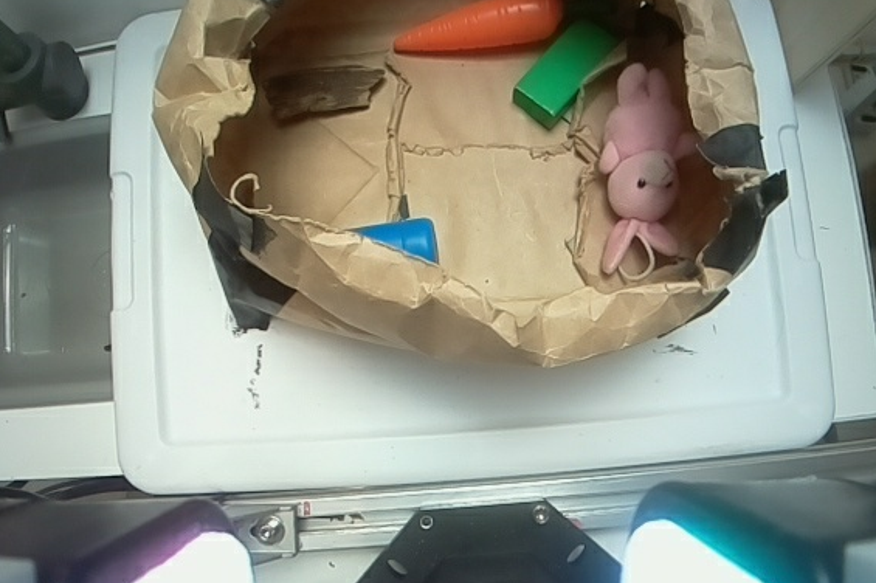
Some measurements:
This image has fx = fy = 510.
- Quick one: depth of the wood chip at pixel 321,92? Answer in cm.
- 28.5 centimetres
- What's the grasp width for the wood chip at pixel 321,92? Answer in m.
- 0.027 metres
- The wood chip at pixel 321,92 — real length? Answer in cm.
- 6.5 centimetres
